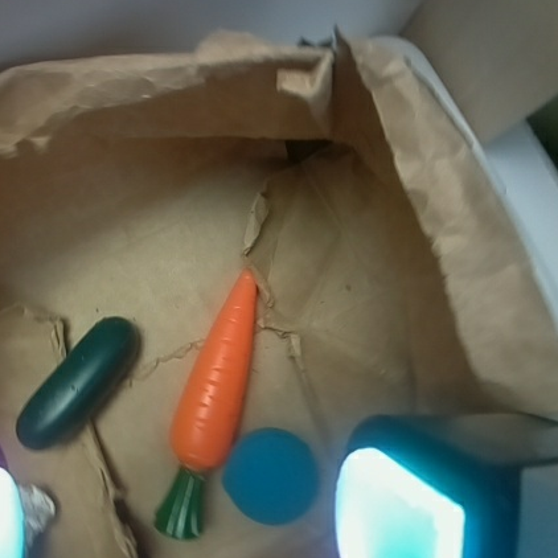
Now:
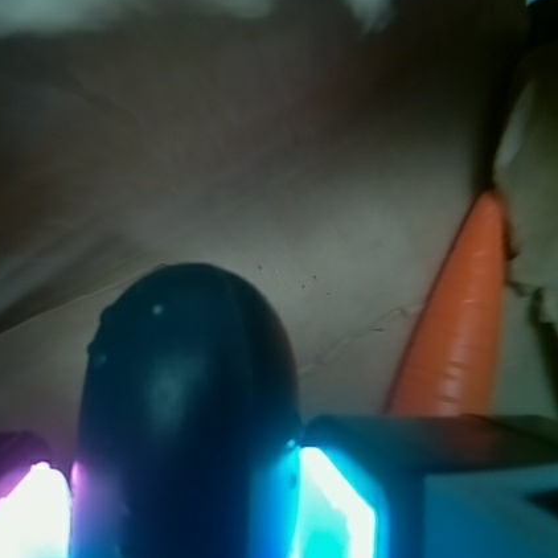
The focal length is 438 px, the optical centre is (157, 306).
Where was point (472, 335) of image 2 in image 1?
[223, 362]
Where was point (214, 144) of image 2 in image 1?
[65, 228]
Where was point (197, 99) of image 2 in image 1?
[43, 203]
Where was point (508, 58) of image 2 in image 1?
[275, 171]
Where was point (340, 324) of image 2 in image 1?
[150, 352]
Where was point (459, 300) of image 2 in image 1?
[218, 338]
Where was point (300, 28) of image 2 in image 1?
[107, 161]
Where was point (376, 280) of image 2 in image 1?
[176, 323]
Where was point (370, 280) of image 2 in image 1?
[172, 323]
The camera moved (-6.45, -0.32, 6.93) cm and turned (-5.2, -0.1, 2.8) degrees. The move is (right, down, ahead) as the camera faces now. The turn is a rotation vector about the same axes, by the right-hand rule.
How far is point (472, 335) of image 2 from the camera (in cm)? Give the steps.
Match in image 1: (223, 362)
Lens distortion: too large to triangulate
Depth ≈ 12.7 cm
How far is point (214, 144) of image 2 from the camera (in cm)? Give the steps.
Match in image 1: (65, 228)
Lens distortion: small
With the camera's turn undone = (65, 228) rotated by (5.2, 0.1, -2.8) degrees = (59, 191)
Parallax in x = 59 - 214 = -155 px
Pixels from centre = 59 - 157 = -98 px
Depth = (focal length * move right - pixels from centre * move ahead) / parallax = (438 * (-6.45) - (-98) * 6.93) / (-155) = (-2825.1 - (-679.14)) / (-155) = -2145.96 / (-155) = 13.8 cm
